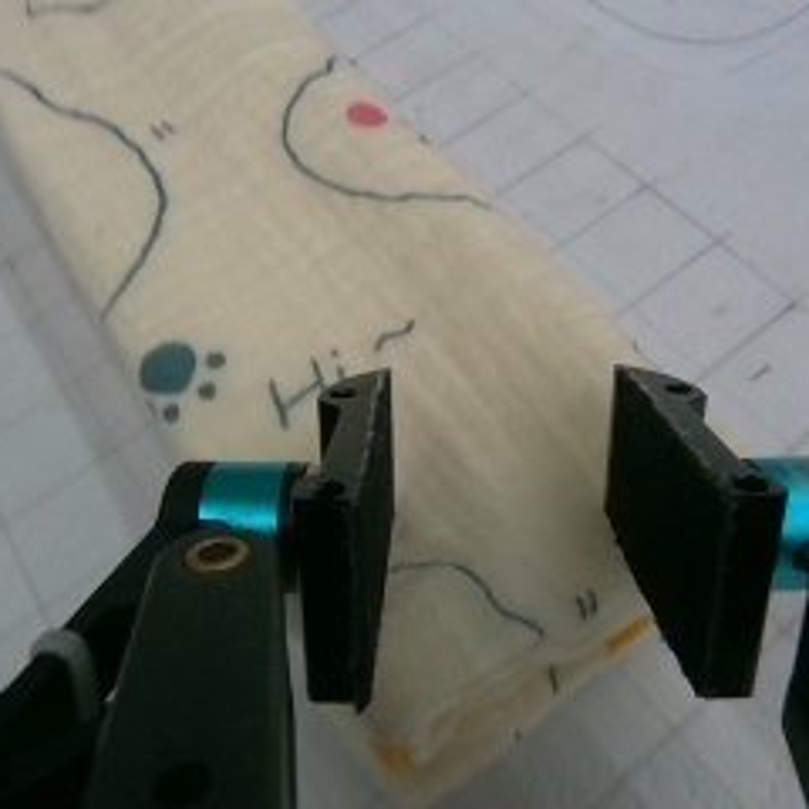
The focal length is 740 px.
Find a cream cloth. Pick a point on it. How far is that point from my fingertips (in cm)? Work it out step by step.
Where the fingertips would meet: pixel (485, 446), depth ≈ 11.2 cm
Cream cloth: pixel (291, 254), depth ≈ 12.4 cm
Ahead = object depth - fingertip depth = 12.4 - 11.2 = 1.2 cm
Right of the fingertips ≈ -3.2 cm
Down from the fingertips ≈ -3.2 cm
Straight-line distance = sqrt(ahead^2 + right^2 + down^2) = sqrt(1.2^2 + (-3.2)^2 + (-3.2)^2) = 4.7 cm
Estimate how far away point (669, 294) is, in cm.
14.2
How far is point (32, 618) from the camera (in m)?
0.125
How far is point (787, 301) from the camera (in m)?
0.138
